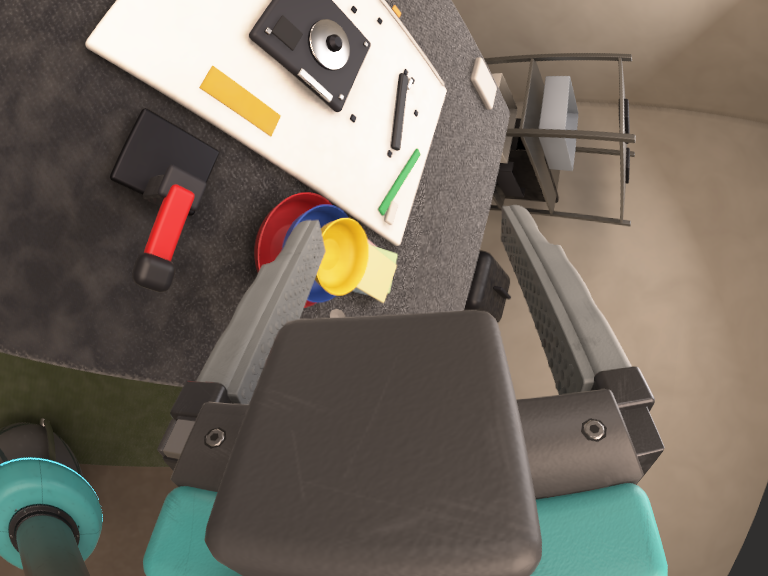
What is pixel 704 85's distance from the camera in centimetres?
174.7

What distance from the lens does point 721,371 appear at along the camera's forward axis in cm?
163.9

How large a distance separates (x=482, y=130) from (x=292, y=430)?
1.276m

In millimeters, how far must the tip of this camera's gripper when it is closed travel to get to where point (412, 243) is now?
756

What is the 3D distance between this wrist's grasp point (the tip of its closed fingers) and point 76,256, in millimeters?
415

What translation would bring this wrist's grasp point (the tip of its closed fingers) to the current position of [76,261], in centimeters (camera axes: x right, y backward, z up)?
(-37.7, -17.7, 0.5)

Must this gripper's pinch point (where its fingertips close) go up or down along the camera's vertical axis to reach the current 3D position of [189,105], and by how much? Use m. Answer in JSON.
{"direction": "up", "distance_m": 0.212}

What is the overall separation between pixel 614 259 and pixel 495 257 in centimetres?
88.4

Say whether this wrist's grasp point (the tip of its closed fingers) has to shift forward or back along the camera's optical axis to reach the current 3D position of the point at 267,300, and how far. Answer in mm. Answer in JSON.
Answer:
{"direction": "back", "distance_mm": 51}

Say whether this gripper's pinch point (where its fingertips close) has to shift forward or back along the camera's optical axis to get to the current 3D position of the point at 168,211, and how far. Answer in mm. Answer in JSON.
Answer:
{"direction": "forward", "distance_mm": 163}

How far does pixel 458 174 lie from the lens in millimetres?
1052

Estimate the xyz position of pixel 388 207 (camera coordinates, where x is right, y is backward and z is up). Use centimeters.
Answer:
(0.9, -77.5, 16.8)

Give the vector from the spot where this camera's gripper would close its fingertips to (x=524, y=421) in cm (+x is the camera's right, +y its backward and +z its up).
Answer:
(1.2, 10.8, -4.9)

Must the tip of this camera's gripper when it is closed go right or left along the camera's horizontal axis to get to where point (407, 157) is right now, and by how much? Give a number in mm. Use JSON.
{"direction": "right", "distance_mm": 41}

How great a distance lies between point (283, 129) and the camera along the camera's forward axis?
1.764 feet

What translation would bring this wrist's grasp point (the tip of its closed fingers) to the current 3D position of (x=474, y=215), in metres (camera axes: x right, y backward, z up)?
(0.282, -1.019, 0.209)

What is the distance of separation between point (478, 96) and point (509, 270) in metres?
1.729

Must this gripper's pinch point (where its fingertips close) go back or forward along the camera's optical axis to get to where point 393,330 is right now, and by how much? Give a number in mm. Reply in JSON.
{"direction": "back", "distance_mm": 118}

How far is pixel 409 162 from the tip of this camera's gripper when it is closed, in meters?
0.690

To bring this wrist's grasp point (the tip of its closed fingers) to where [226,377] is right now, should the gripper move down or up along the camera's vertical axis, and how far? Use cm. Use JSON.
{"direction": "down", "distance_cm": 4.9}
